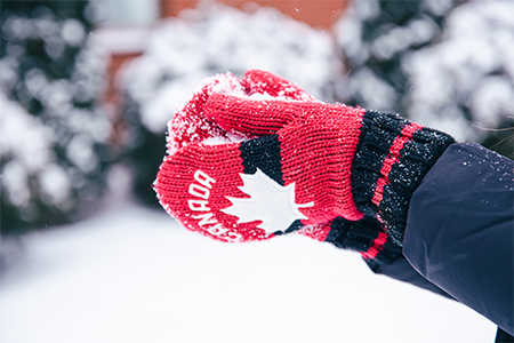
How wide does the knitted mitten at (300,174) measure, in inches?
It measures about 4.4 in.
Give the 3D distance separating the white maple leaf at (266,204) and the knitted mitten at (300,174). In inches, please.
Straight line: 1.7 in.
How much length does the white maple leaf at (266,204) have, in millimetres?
It's about 75 mm long.
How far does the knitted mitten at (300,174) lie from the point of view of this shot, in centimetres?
The depth is 49.2 cm.
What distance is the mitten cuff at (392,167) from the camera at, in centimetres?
It's 45.8 cm away.
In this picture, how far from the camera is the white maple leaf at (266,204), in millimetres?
Close to 511 mm.
